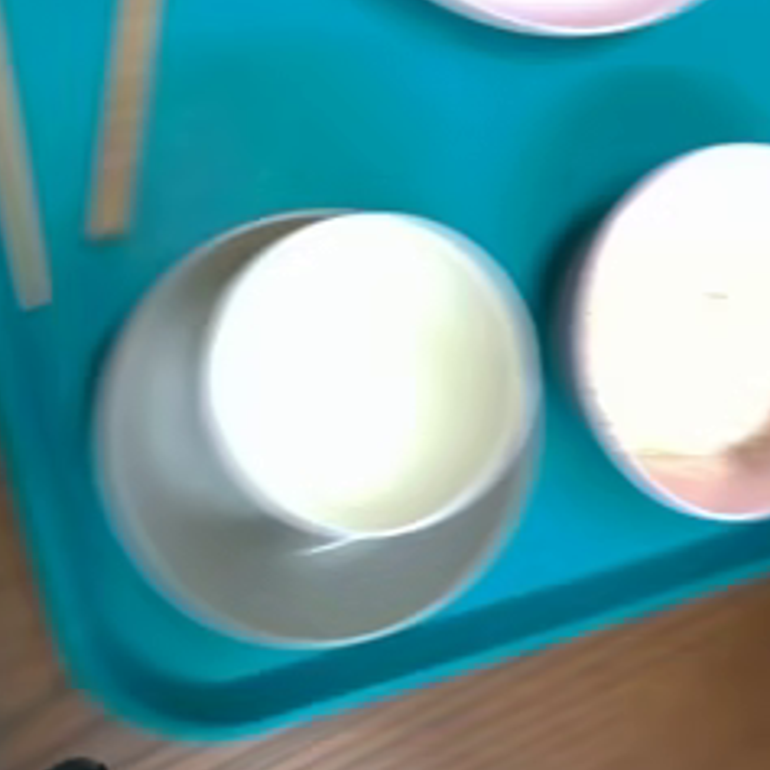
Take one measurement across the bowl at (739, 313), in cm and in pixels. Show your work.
Actual span ≈ 12.4 cm
Edges: (711, 148), (764, 517)
Span in pixels = √((764 − 711)² + (517 − 148)²) = 373 px
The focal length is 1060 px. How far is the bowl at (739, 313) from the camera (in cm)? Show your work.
Depth = focal length × actual span / span in pixels = 1060 × 12.4 / 373 = 35.2 cm
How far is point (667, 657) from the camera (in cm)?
39.8
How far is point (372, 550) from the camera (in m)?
0.320
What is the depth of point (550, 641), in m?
0.376
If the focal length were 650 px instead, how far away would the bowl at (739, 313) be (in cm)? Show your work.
Depth = focal length × actual span / span in pixels = 650 × 12.4 / 373 = 21.6 cm
